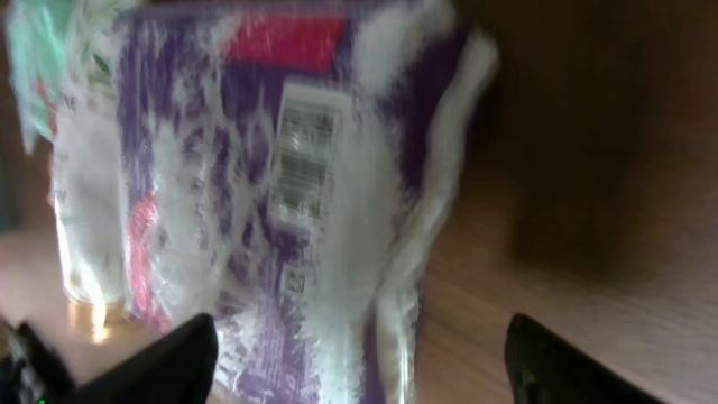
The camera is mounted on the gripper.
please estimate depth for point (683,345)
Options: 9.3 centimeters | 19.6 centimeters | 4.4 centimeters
9.3 centimeters

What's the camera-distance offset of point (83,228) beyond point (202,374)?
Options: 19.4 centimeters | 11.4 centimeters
11.4 centimeters

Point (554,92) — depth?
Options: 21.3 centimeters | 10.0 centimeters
10.0 centimeters

